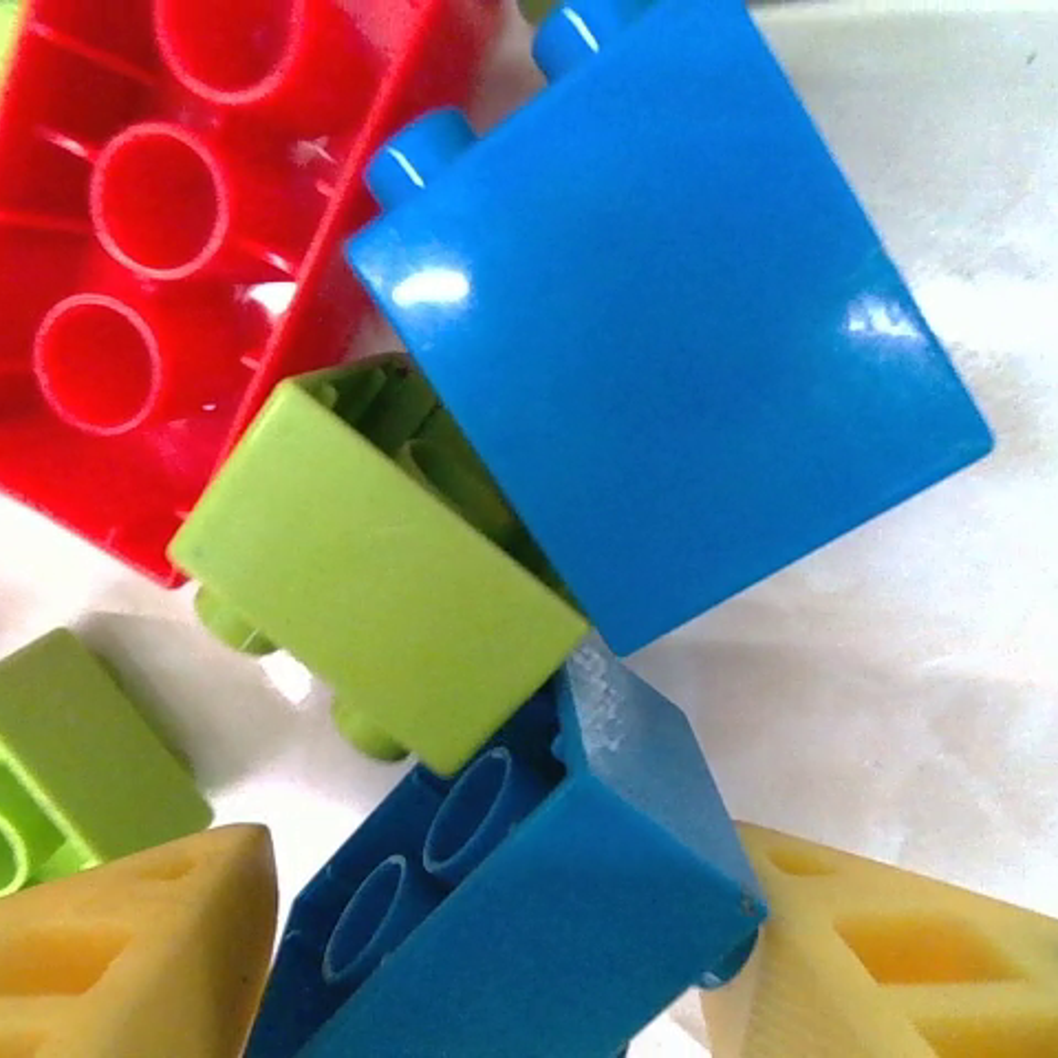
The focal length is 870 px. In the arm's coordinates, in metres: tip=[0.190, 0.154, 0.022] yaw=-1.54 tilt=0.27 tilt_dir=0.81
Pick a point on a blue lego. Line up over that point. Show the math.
Blue lego: pixel (521, 904)
Spot straight below the gripper: (482, 866)
Offset right in the picture ≈ 0.007 m
Offset up in the picture ≈ 0.014 m (as if seen from straight overhead; perspective puts the point's pixel below the landing spot)
Picture right, in the arm's axes = (cos(yaw), sin(yaw)) = (cos(-1.54), sin(-1.54)) = (0.031, -1.000)
Picture up, in the arm's axes = (-sin(yaw), cos(yaw)) = (1.000, 0.031)
Move = offset right × picture right + offset up × picture up = 0.007 × (0.031, -1.000) + 0.014 × (1.000, 0.031) = (0.014, -0.007) m
Goal = tip + move = (0.190, 0.154) + (0.014, -0.007) = (0.204, 0.147) m
Distance to move = √(0.014² + (-0.007)²) = 0.016 m
Lined up before moving (within 0.02 m)? 0.016 < 0.02, so yes
